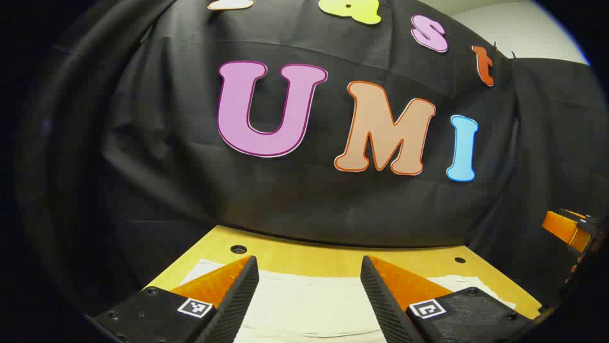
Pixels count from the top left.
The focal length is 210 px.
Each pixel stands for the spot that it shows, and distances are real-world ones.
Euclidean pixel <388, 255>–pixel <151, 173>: 1005 millimetres
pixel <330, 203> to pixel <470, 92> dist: 753 millimetres
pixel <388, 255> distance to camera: 688 millimetres
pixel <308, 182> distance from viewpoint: 685 millimetres
